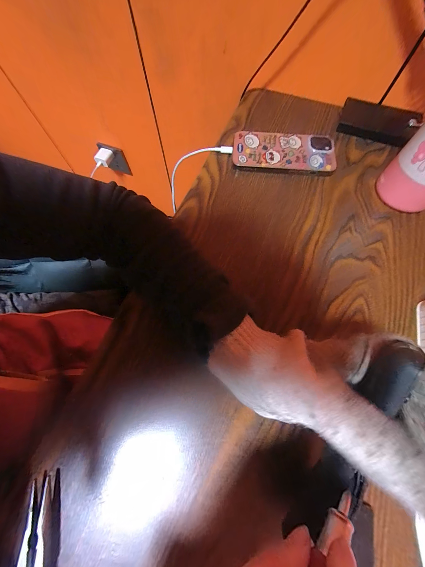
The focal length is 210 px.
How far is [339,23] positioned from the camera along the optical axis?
0.281 metres

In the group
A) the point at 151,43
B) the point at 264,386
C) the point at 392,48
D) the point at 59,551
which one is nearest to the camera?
the point at 264,386

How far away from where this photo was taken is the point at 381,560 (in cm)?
16.3

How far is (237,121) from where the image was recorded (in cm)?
32.5

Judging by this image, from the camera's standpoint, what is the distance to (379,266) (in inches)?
9.79

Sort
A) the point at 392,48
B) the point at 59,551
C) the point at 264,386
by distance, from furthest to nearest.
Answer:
the point at 392,48
the point at 59,551
the point at 264,386

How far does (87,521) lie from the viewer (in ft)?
0.578

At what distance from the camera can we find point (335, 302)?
236 mm

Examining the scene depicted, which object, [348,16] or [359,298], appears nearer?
[359,298]

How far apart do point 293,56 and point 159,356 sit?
17.38 inches

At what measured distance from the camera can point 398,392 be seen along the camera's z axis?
0.113 metres

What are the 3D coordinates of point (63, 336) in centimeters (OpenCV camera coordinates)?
(-26.1, 9.3, 37.3)

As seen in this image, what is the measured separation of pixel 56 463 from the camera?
185mm

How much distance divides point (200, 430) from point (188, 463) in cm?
2.7

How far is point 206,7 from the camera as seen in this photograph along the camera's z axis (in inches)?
8.25

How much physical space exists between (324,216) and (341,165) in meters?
0.089

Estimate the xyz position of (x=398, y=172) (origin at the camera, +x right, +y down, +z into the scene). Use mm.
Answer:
(214, -128, 247)

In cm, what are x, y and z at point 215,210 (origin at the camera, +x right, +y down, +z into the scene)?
(0.4, -9.5, 27.6)

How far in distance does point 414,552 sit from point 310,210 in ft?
1.059

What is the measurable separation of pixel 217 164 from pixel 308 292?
0.213 m

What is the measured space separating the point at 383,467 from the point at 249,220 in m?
0.239

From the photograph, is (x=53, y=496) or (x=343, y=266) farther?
(x=343, y=266)

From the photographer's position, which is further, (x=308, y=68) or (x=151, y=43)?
(x=308, y=68)
